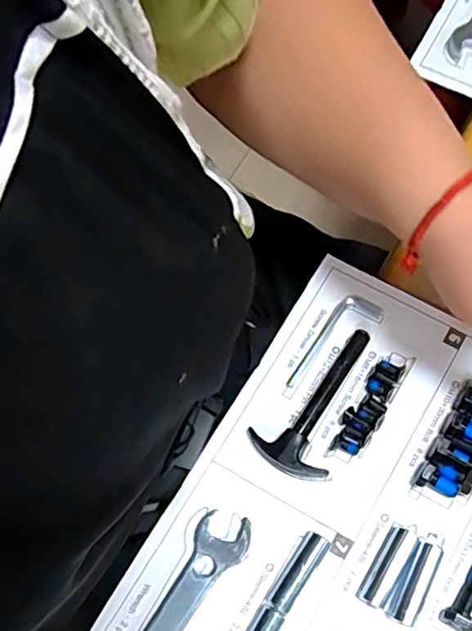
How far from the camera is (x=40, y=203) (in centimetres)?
17.9

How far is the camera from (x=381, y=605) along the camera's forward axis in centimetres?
29.5

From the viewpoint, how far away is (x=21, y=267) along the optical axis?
180mm

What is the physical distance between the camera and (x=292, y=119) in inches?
13.05

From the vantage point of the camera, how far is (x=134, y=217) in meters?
0.204

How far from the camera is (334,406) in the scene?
1.161 feet

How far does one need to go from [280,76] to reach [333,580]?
282 mm

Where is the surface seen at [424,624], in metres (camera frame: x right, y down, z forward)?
(0.108, 0.178, 0.286)

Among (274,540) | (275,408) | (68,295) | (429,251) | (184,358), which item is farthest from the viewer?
(275,408)

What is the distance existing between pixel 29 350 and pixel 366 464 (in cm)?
22.1

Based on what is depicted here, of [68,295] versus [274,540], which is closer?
[68,295]

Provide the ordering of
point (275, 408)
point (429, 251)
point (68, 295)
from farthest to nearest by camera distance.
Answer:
point (275, 408) → point (429, 251) → point (68, 295)

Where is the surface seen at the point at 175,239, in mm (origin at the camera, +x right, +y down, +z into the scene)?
(-21, -25, 221)

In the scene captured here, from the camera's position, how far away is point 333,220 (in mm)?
482

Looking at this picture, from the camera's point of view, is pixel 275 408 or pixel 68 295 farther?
pixel 275 408

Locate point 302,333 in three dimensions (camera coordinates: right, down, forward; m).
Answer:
(0.046, 0.015, 0.382)

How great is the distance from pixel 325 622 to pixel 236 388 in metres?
0.160

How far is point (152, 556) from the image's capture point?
331 millimetres

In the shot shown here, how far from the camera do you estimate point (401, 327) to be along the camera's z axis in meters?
0.373

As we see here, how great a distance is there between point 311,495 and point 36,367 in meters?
0.200

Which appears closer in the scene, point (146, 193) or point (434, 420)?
point (146, 193)

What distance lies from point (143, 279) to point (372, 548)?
0.700 ft

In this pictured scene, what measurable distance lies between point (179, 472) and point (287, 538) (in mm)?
78
